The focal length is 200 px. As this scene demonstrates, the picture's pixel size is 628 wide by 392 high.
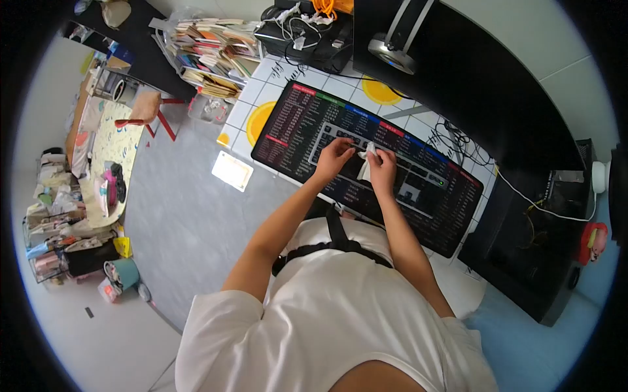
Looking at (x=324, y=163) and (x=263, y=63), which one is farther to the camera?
(x=263, y=63)

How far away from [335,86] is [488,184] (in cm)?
61.3

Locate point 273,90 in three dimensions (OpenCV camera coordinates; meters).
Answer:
(-0.162, -0.348, 0.596)

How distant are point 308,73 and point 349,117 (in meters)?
0.214

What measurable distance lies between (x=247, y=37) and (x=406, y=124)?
2.227ft

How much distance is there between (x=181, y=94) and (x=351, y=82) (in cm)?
159.9

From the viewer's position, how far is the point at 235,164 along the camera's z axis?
3.853m

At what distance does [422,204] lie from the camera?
0.560 metres

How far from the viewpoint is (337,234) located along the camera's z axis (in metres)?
0.394

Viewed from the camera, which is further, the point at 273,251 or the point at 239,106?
the point at 239,106

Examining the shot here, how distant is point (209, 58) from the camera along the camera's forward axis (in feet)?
2.893

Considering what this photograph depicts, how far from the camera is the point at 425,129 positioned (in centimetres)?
54.7

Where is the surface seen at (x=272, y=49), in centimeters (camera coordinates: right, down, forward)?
(-16.9, -49.9, 54.2)

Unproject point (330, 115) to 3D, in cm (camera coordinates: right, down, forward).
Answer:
(2.4, -24.3, 57.8)

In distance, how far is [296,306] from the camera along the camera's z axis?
197mm

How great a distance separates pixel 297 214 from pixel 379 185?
187mm

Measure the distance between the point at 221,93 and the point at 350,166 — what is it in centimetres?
97.0

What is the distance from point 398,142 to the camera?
55.8 cm

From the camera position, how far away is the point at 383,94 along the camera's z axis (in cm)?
56.2

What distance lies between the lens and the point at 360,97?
567mm

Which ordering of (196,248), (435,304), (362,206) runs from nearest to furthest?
1. (435,304)
2. (362,206)
3. (196,248)

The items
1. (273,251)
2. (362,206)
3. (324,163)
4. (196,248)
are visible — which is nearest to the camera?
(273,251)
